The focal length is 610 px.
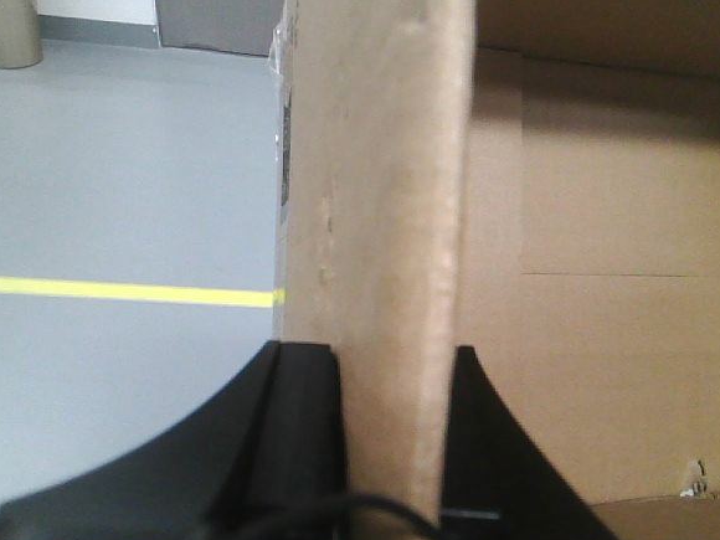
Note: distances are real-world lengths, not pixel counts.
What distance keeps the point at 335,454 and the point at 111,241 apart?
1.893 meters

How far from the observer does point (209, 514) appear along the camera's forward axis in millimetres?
61

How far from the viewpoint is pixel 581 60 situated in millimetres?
341

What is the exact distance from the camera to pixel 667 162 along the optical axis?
378 millimetres

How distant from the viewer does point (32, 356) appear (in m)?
1.277

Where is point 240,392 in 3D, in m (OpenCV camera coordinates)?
(-0.018, 0.018, 0.092)

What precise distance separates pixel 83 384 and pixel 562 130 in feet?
3.639

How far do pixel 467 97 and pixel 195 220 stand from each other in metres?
1.818

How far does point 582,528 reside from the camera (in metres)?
0.069

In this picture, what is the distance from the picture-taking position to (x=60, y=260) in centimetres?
174.4

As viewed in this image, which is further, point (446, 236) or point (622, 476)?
point (622, 476)

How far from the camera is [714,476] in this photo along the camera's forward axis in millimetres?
385

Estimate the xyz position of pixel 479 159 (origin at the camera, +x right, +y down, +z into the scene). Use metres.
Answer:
(0.070, -0.065, 0.357)

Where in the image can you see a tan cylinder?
(10,20)

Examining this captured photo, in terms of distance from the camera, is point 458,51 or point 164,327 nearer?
point 458,51

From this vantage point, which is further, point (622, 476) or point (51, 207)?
point (51, 207)

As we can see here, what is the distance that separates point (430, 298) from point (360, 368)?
0.78 inches

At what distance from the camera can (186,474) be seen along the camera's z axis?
0.069 m
